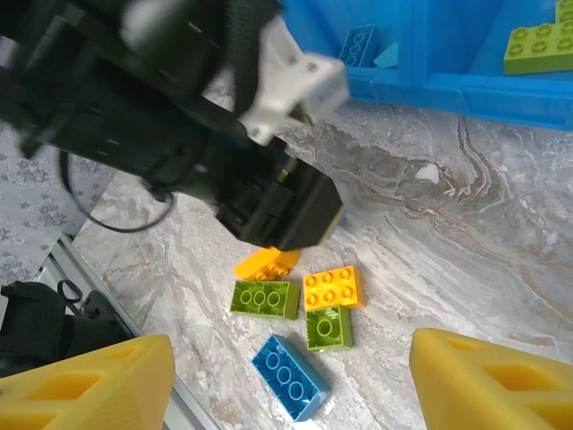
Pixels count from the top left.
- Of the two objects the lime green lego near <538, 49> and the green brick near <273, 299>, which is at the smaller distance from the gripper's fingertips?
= green brick
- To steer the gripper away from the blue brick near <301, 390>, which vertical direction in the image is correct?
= up
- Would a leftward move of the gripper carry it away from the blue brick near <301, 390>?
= yes
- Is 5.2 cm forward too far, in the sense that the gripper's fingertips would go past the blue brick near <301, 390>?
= no
